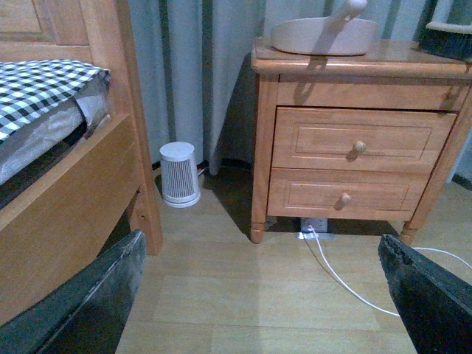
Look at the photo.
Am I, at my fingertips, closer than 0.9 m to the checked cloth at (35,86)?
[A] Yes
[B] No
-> A
